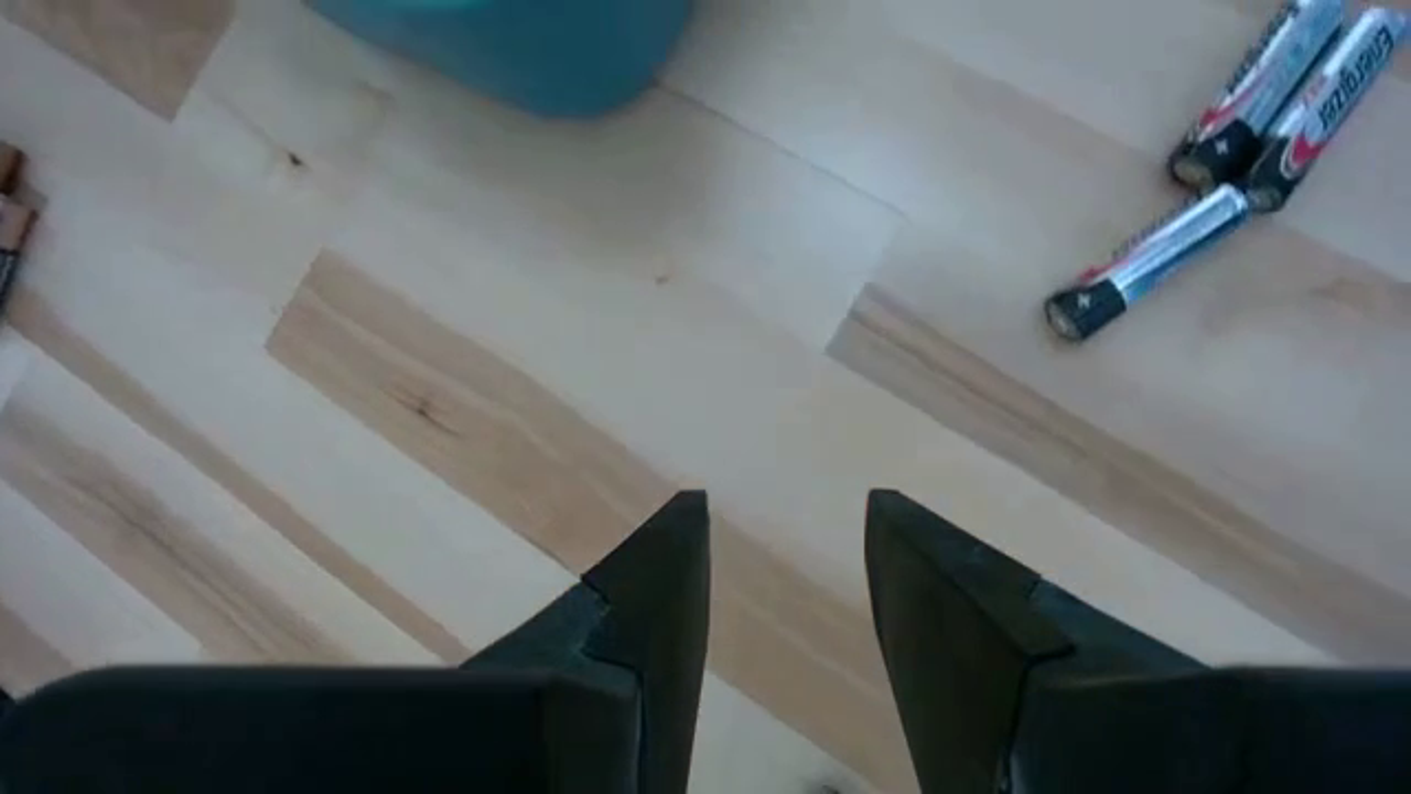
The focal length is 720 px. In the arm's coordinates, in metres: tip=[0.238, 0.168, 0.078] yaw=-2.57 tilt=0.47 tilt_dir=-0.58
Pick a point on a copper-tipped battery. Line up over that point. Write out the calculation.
Copper-tipped battery: at (1339, 80)
Going straight down, the gripper lands at: (820, 495)
Offset right in the image ~ 0.123 m
Offset up in the image ~ 0.099 m
Image right, in the arm's axes = (cos(yaw), sin(yaw)) = (cos(-2.57), sin(-2.57)) = (-0.841, -0.541)
Image up, in the arm's axes = (-sin(yaw), cos(yaw)) = (0.541, -0.841)
Move = offset right * image right + offset up * image up = 0.123 * (-0.841, -0.541) + 0.099 * (0.541, -0.841) = (-0.050, -0.150) m
New position = tip + move = (0.238, 0.168) + (-0.050, -0.150) = (0.188, 0.018) m
Length of the move = sqrt((-0.050)**2 + (-0.150)**2) = 0.158 m
Already lined up (within 0.02 m)? 0.158 >= 0.02, so no
